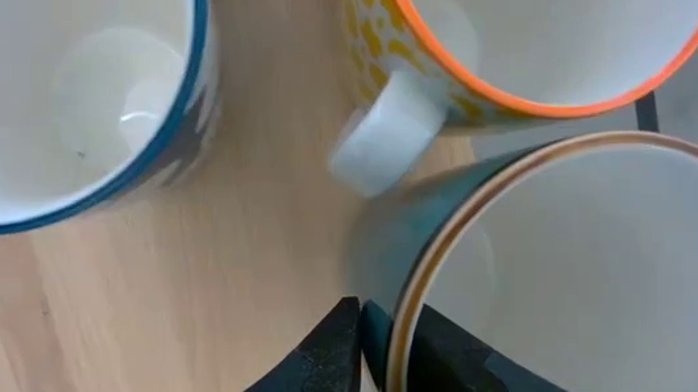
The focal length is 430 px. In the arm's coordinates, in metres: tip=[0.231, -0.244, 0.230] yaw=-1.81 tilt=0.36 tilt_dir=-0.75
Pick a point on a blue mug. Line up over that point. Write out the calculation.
Blue mug: at (73, 84)
Where the gripper would land: (301, 249)
Offset right in the image ≈ -0.106 m
Offset up in the image ≈ 0.078 m
Image right, in the arm's axes = (cos(yaw), sin(yaw)) = (cos(-1.81), sin(-1.81)) = (-0.237, -0.972)
Image up, in the arm's axes = (-sin(yaw), cos(yaw)) = (0.972, -0.237)
Move = offset right × image right + offset up × image up = -0.106 × (-0.237, -0.972) + 0.078 × (0.972, -0.237) = (0.101, 0.085) m
Goal = tip + move = (0.231, -0.244) + (0.101, 0.085) = (0.332, -0.159) m
Distance to move = √(0.101² + 0.085²) = 0.132 m
Lined up to begin with (within 0.02 m)? 0.132 ≥ 0.02, so no
